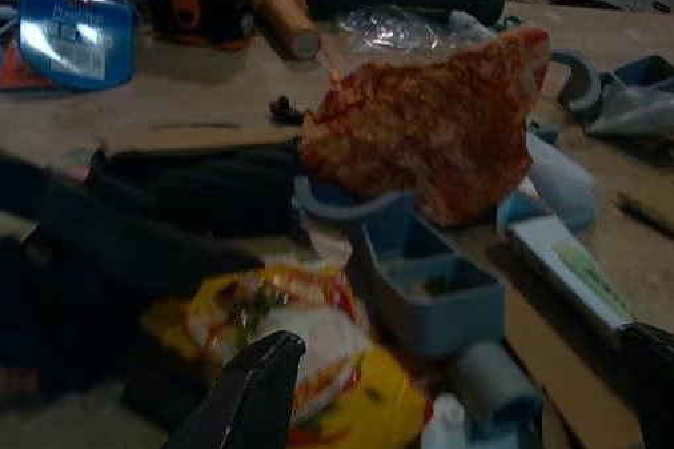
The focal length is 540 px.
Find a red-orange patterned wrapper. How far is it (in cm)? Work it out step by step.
Location: (430, 113)
Edges: (307, 168), (529, 116)
Span in the image = √((529 - 307)² + (168 - 116)²) = 228 px
Actual span ≈ 12.8 cm
Depth = focal length × actual span / span in the image = 540 × 12.8 / 228 = 30.3 cm
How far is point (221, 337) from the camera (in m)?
0.200
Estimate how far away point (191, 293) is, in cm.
20.6
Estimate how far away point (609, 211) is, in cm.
36.5
